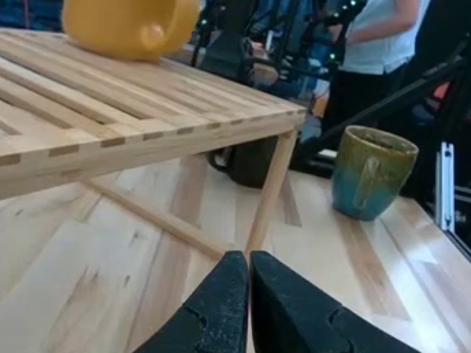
Q1. Which vertical direction, in this photo, should the gripper move to put distance between itself and the rack at 11,107?
A1. down

Q2. gripper needs to avoid the rack at 11,107 — move left or right?
A2. right

Q3. Would the gripper's fingertips be past the rack at 11,107 after a 10 inches push forward?
A3. Yes.

